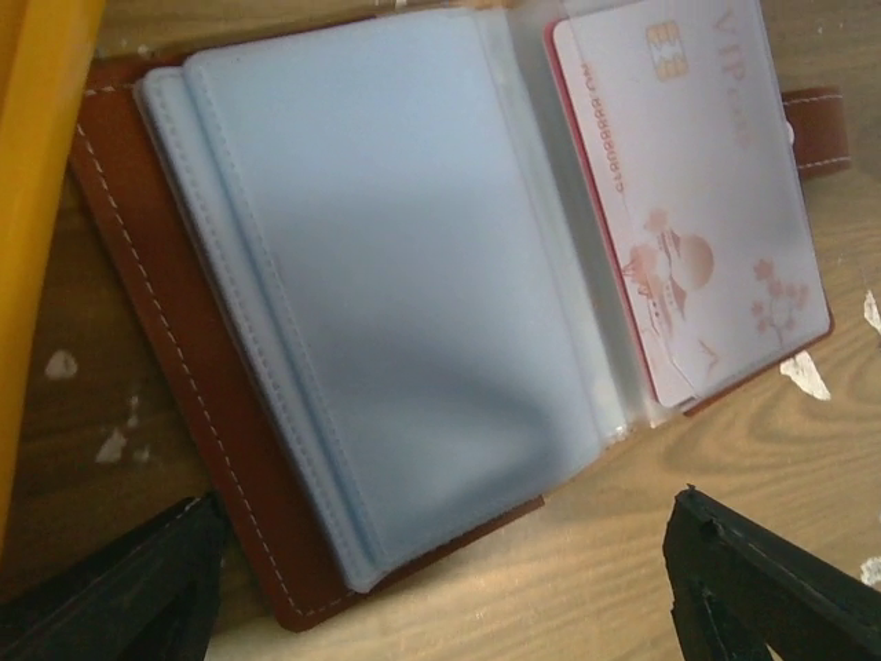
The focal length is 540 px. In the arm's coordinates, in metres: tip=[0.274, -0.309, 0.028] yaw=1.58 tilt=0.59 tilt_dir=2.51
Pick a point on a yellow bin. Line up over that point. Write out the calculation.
Yellow bin: at (47, 35)
Where the gripper would land: (429, 518)
Gap right in the image ~ -0.053 m
Gap up in the image ~ 0.067 m
Image right, in the arm's axes = (cos(yaw), sin(yaw)) = (cos(1.58), sin(1.58)) = (-0.009, 1.000)
Image up, in the arm's axes = (-sin(yaw), cos(yaw)) = (-1.000, -0.009)
Move = gap right * image right + gap up * image up = -0.053 * (-0.009, 1.000) + 0.067 * (-1.000, -0.009) = (-0.067, -0.054) m
Target = tip + move = (0.274, -0.309) + (-0.067, -0.054) = (0.207, -0.363) m
Length of the move = sqrt((-0.067)**2 + (-0.054)**2) = 0.086 m
Lined up already (within 0.02 m)? 0.086 >= 0.02, so no
